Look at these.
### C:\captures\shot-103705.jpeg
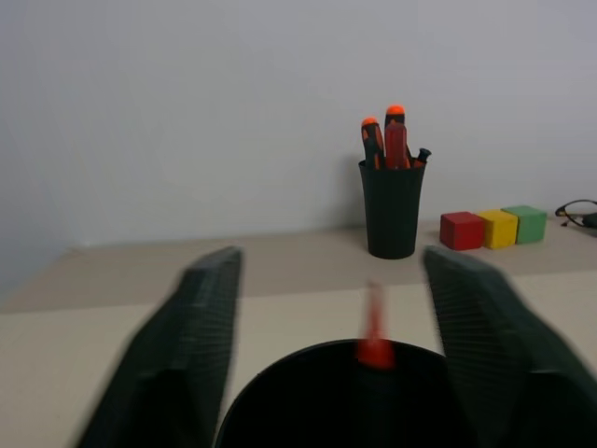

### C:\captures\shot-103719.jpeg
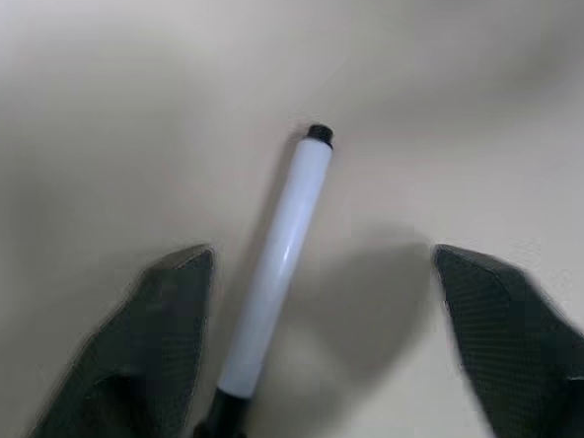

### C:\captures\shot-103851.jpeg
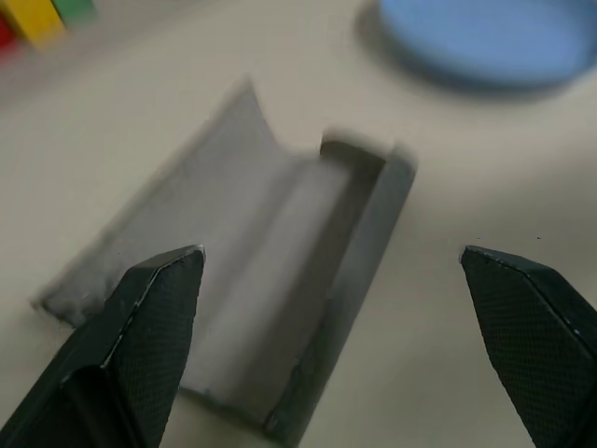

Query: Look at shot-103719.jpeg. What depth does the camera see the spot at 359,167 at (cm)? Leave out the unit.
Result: 11.0
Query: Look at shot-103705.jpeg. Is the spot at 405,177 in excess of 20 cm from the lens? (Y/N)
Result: Y.
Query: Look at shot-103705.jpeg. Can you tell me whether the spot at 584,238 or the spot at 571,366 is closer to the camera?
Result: spot at 571,366
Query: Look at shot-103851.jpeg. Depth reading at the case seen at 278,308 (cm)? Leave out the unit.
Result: 17.6
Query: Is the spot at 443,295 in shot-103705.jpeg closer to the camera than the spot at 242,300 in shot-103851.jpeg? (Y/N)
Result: Y.
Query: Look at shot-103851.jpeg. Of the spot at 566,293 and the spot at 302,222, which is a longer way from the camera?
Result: spot at 302,222
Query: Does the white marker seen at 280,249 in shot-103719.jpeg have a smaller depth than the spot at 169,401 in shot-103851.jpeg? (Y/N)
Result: N.
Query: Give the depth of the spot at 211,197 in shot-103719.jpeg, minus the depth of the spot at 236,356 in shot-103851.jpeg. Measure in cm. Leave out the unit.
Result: -5.4
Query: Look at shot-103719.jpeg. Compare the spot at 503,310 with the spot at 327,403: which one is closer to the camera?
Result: spot at 503,310
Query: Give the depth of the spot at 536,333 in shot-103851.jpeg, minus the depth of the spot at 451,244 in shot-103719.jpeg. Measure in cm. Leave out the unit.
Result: -3.8
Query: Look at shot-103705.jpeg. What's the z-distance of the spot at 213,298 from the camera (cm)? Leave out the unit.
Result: 7.4
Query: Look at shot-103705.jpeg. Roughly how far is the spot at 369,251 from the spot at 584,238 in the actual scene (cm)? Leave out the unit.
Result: 29.3
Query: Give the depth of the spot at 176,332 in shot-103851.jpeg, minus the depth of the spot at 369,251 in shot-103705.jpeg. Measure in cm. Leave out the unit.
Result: -42.8
